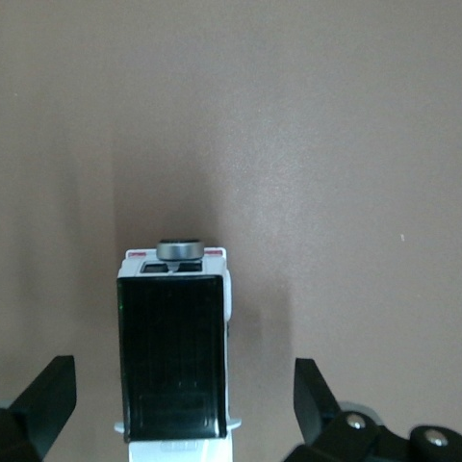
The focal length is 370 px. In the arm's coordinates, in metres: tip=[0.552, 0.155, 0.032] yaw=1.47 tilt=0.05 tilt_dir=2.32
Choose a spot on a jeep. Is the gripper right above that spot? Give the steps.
Jeep: pixel (172, 357)
Where the gripper would land: (188, 368)
Error right in the picture: about -0.005 m
Error up in the picture: about 0.014 m
Picture right, in the arm's axes = (cos(yaw), sin(yaw)) = (cos(1.47), sin(1.47)) = (0.101, 0.995)
Picture up, in the arm's axes = (-sin(yaw), cos(yaw)) = (-0.995, 0.101)
Move = error right * picture right + error up * picture up = -0.005 * (0.101, 0.995) + 0.014 * (-0.995, 0.101) = (-0.014, -0.004) m
New position = tip + move = (0.552, 0.155) + (-0.014, -0.004) = (0.538, 0.151) m
Length of the move = sqrt((-0.014)^2 + (-0.004)^2) = 0.015 m
Lined up (within 0.02 m)? 0.015 < 0.02, so yes
